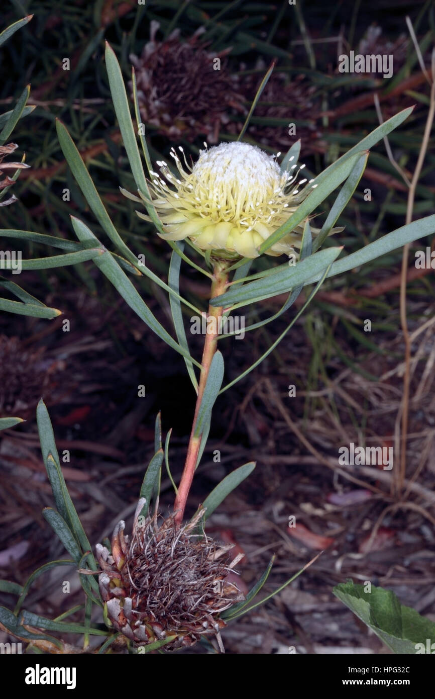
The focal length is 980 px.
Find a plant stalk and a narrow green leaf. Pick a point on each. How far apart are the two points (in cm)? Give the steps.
Plant stalk: pixel (205, 370), depth ~ 31.7 cm
Narrow green leaf: pixel (60, 481), depth ~ 31.6 cm
Difference in the image plane ~ 5.9 cm
Depth difference = 31.7 - 31.6 = 0.1 cm
Distance = sqrt(difference in the image plane**2 + depth difference**2) = sqrt(5.9**2 + 0.1**2) = 5.9 cm
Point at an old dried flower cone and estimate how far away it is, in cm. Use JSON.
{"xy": [166, 582], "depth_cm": 30.9}
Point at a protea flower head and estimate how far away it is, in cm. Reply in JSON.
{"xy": [228, 200], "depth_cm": 31.6}
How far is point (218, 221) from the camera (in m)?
0.32
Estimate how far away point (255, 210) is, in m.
0.32
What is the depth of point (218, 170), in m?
0.32
